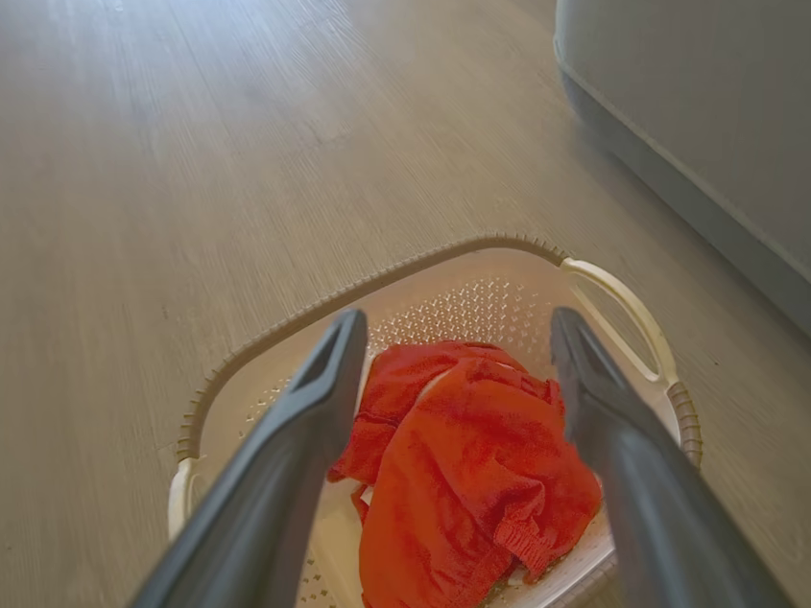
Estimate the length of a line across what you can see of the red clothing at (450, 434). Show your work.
Physical size ≈ 17.8 cm
Endpoints: (425, 346), (493, 584)
Size in pixels = √((493 − 425)² + (584 − 346)²) = 248 px
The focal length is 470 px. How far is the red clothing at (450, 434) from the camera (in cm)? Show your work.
Depth = focal length × physical size / size in pixels = 470 × 17.8 / 248 = 33.7 cm
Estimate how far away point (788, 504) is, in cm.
38.9
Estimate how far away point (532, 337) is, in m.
0.436
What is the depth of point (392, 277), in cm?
34.6
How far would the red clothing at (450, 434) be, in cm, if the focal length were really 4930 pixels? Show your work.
Depth = focal length × physical size / size in pixels = 4930 × 17.8 / 248 = 353.8 cm
